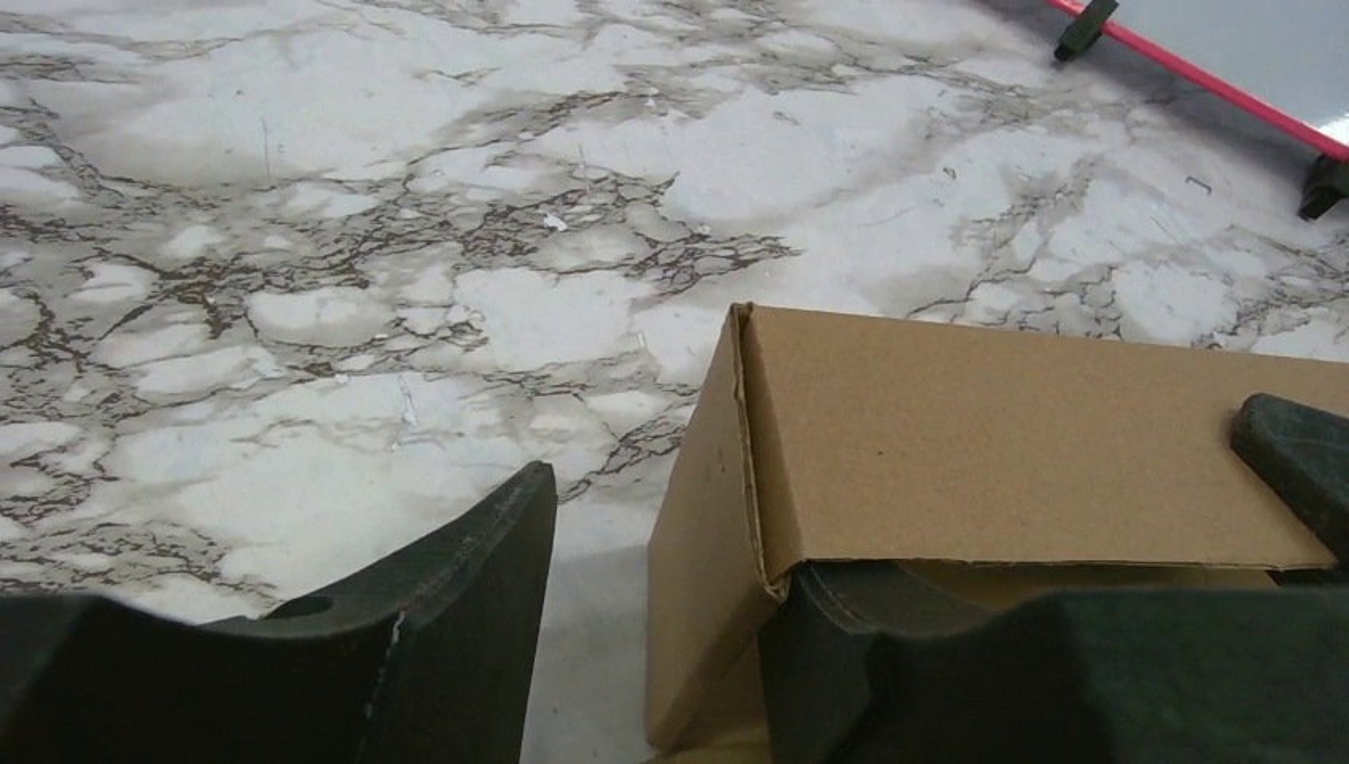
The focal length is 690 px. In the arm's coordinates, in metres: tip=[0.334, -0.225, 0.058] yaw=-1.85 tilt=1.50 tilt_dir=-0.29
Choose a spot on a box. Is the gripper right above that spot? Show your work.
Box: pixel (999, 457)
Going straight down, the gripper lands at: (617, 555)
Error right in the picture ≈ 0.045 m
Error up in the picture ≈ -0.019 m, ignoring height (the point only appears above the landing spot because of the viewpoint)
Picture right, in the arm's axes = (cos(yaw), sin(yaw)) = (cos(-1.85), sin(-1.85)) = (-0.276, -0.961)
Picture up, in the arm's axes = (-sin(yaw), cos(yaw)) = (0.961, -0.276)
Move = error right × picture right + error up × picture up = 0.045 × (-0.276, -0.961) + (-0.019) × (0.961, -0.276) = (-0.031, -0.038) m
Goal = tip + move = (0.334, -0.225) + (-0.031, -0.038) = (0.303, -0.263) m
Length of the move = √((-0.031)² + (-0.038)²) = 0.049 m
Lined up (within 0.02 m)? 0.049 ≥ 0.02, so no
